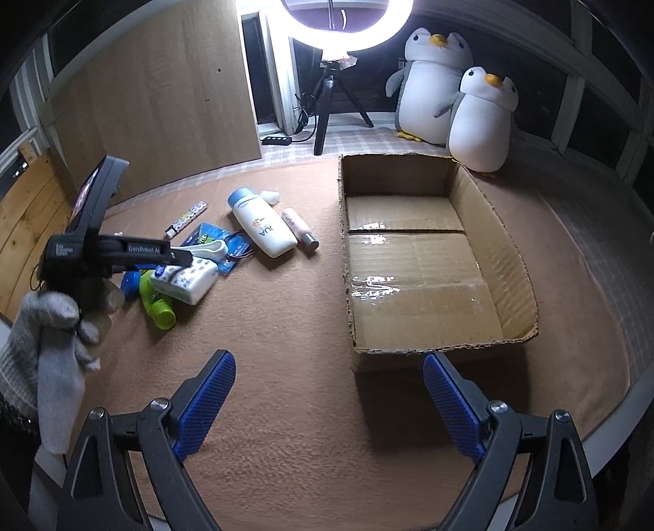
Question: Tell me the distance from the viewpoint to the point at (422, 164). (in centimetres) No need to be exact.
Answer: That's 29 cm.

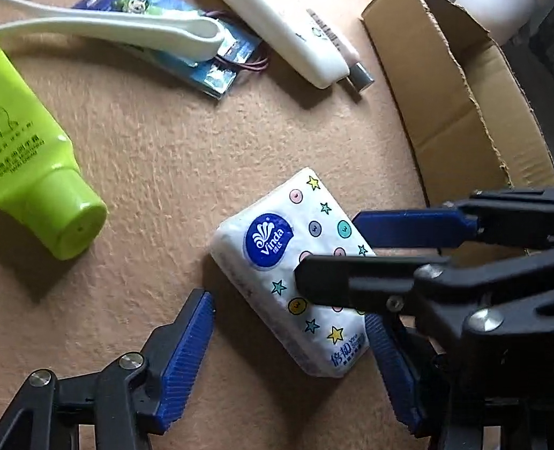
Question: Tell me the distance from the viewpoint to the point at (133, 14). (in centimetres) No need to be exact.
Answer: That's 14 cm.

